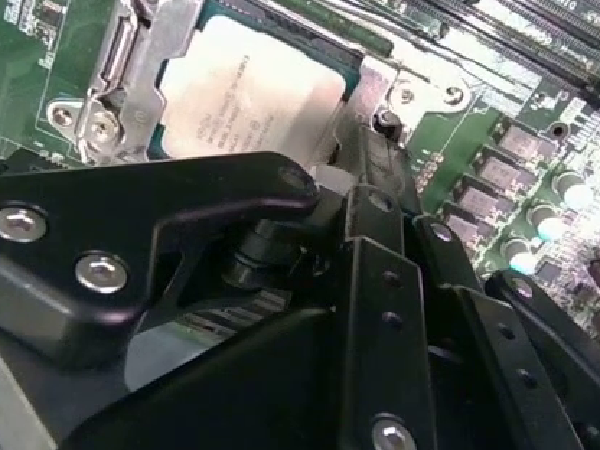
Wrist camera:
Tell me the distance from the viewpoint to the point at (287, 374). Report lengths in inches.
3.0
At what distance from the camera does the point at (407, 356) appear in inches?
3.0
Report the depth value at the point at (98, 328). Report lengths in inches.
2.7
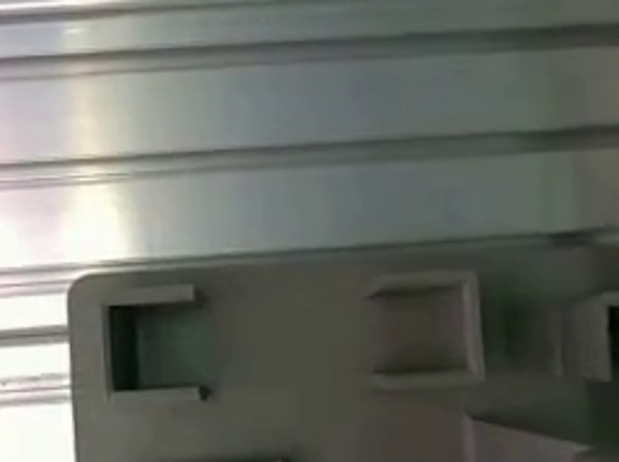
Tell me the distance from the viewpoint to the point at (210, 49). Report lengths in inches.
14.3
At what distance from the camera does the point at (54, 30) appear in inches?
14.2
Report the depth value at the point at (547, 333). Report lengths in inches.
13.9
